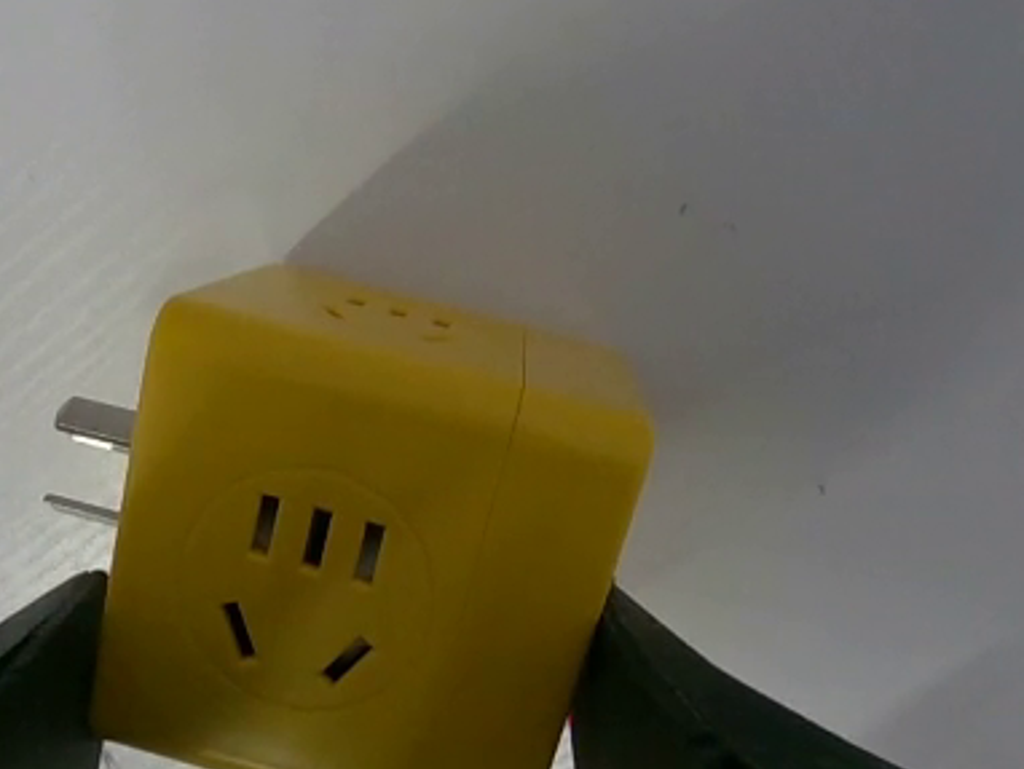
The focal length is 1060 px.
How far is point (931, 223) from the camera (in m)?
0.153
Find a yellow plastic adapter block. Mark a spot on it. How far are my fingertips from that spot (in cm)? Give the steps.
Where the fingertips would meet: pixel (337, 600), depth ≈ 14.9 cm
Yellow plastic adapter block: pixel (381, 499), depth ≈ 11.7 cm
Forward = object depth - fingertip depth = 11.7 - 14.9 = -3.2 cm
Right of the fingertips ≈ 0.6 cm
Down from the fingertips ≈ -1.5 cm
Total distance = √(forward² + right² + down²) = √((-3.2)² + 0.6² + (-1.5)²) = 3.6 cm
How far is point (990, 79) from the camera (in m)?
0.147
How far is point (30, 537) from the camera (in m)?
0.189
